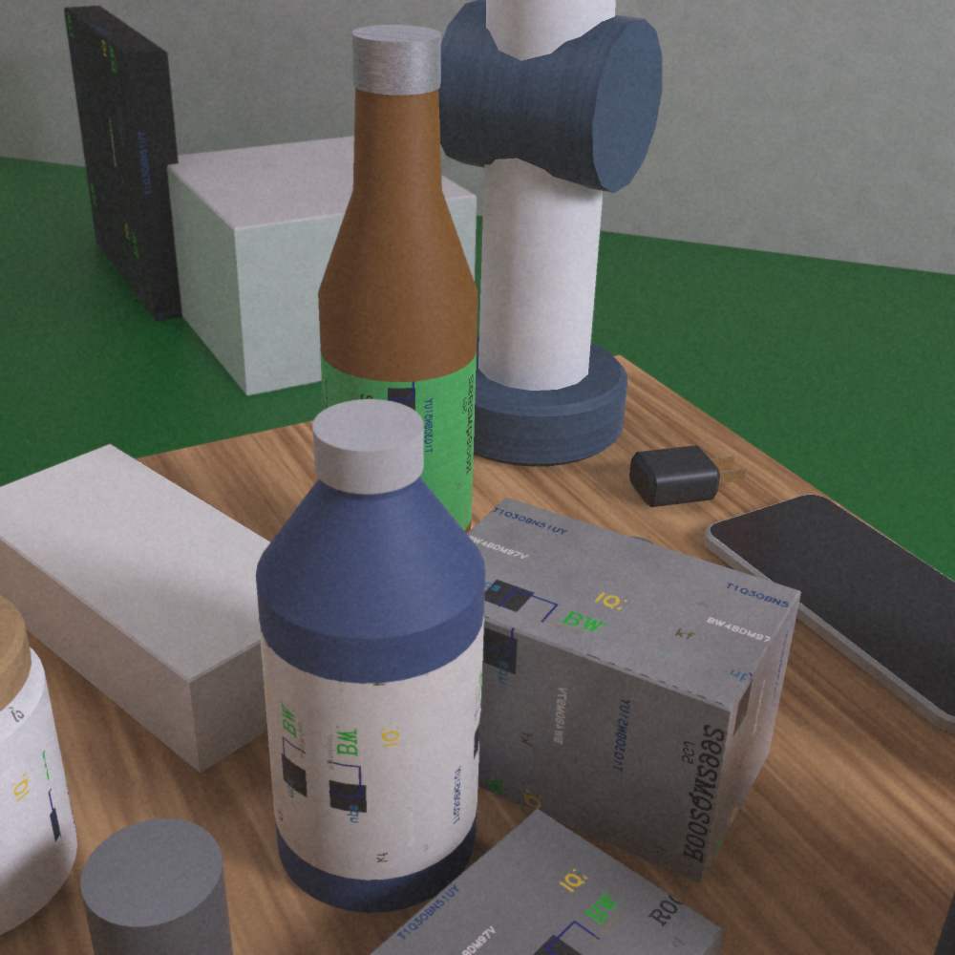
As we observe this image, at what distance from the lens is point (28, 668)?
0.347m

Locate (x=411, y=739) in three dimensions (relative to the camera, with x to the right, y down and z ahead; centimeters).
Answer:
(-1.9, 7.5, 34.5)

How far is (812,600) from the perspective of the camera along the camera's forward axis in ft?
1.684

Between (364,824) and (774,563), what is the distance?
25.1cm

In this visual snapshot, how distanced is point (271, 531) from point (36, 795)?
0.729 feet

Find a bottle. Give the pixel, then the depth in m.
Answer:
(403, 265), 0.426 m

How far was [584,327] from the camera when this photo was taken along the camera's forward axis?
614mm

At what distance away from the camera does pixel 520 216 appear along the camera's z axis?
22.60 inches

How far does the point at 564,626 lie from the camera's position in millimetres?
385

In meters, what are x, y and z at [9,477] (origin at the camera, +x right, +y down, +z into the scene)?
(-0.806, 0.001, 2.082)

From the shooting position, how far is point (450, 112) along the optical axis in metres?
0.560

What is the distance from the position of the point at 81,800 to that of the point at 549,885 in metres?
0.168

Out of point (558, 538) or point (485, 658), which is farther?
point (558, 538)

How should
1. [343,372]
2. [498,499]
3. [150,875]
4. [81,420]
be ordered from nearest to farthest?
[150,875] → [343,372] → [498,499] → [81,420]

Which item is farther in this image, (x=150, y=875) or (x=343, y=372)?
(x=343, y=372)

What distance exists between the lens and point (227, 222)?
2227mm

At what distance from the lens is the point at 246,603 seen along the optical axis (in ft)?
1.456

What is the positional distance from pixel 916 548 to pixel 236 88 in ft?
7.622
